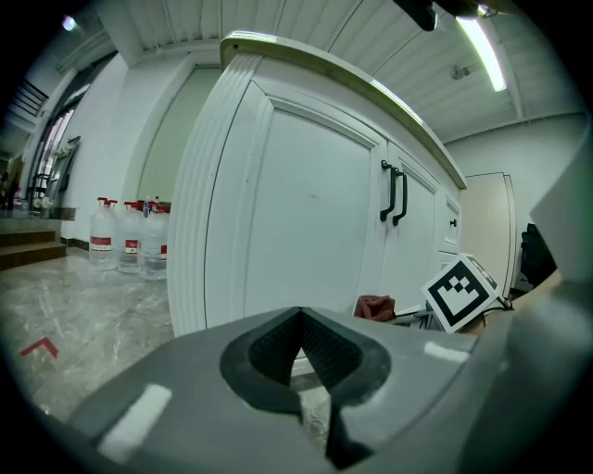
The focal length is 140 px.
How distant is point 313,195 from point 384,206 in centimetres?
14.9

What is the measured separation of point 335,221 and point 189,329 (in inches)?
10.40

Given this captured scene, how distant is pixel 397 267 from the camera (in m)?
0.26

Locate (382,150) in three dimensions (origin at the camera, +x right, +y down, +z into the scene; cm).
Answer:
(17.3, -17.9, 23.2)

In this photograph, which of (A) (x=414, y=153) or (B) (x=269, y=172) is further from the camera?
(A) (x=414, y=153)

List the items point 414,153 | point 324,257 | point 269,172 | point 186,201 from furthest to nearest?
1. point 414,153
2. point 324,257
3. point 269,172
4. point 186,201

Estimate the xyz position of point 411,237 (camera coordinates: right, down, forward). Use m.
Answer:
(0.267, -0.001, 0.274)

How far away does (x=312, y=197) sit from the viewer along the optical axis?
0.19 metres

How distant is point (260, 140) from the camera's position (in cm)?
16.0

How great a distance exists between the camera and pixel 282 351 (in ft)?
0.26

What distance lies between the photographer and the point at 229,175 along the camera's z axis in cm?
15.1

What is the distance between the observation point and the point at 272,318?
8.9 cm

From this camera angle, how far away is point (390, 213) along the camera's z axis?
0.787 ft

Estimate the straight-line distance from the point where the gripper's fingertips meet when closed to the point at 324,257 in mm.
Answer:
101

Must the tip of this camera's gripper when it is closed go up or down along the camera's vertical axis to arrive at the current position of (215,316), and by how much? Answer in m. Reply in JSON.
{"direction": "down", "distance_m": 0.049}

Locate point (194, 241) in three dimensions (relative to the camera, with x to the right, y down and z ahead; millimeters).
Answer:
(-121, 4, 142)

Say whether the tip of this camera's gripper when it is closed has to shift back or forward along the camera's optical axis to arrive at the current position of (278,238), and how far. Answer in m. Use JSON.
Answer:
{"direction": "forward", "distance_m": 0.069}

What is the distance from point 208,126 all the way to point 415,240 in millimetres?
455

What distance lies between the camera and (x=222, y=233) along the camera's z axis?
15.3 centimetres

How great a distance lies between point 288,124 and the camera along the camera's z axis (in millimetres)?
174

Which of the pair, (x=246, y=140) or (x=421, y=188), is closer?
(x=246, y=140)

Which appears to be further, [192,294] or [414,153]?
[414,153]

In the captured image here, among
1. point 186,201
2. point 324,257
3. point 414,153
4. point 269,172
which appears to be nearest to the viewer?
point 186,201

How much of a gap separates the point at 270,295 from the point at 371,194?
0.771ft

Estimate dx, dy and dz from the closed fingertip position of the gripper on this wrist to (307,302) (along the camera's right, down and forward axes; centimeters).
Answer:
(0.6, 4.3, 8.7)

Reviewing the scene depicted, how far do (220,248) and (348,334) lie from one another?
154 millimetres

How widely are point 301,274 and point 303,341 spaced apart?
100mm
